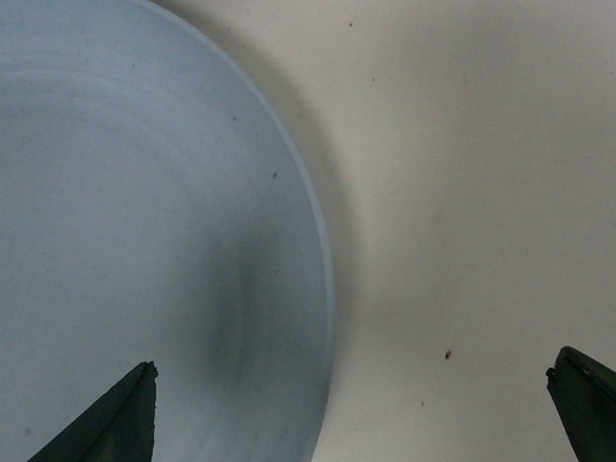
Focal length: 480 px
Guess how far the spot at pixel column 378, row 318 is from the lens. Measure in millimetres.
156 mm.
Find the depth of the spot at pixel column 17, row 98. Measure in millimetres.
176 mm.
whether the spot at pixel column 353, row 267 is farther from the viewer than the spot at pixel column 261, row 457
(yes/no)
Yes.
